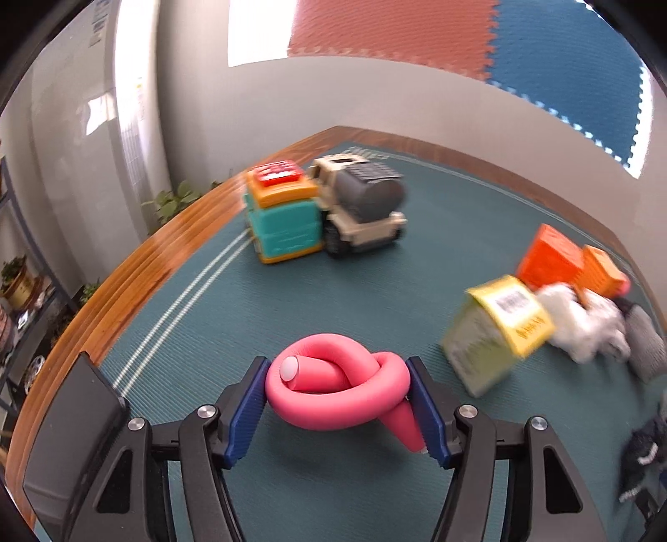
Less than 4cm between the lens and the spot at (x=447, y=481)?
no
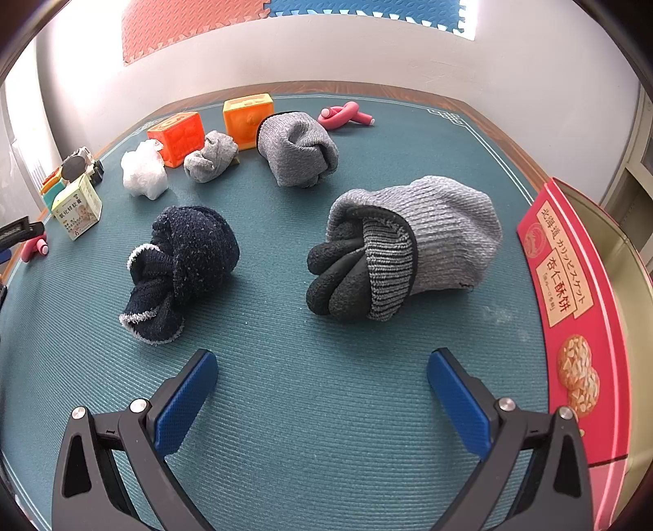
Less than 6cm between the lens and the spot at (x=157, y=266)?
no
